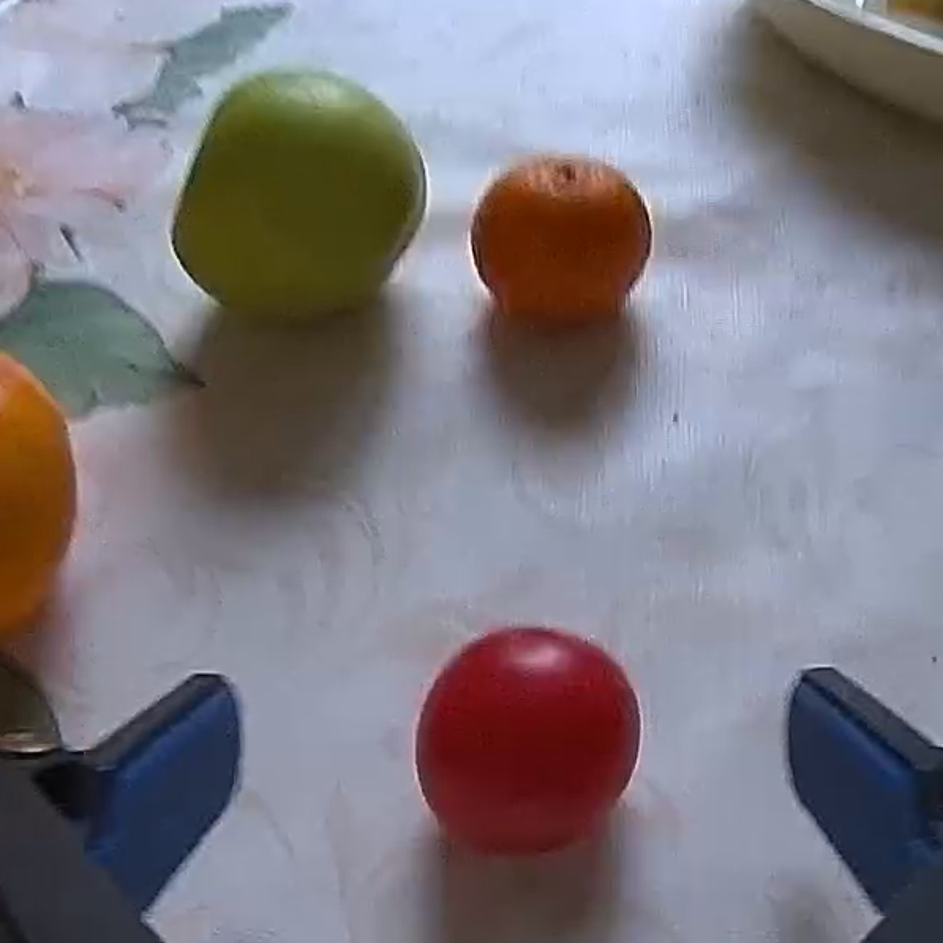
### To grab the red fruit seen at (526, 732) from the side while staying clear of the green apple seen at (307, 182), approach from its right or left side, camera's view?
right

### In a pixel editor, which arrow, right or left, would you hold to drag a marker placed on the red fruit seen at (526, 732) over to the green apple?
left

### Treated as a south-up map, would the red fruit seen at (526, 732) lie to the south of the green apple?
no

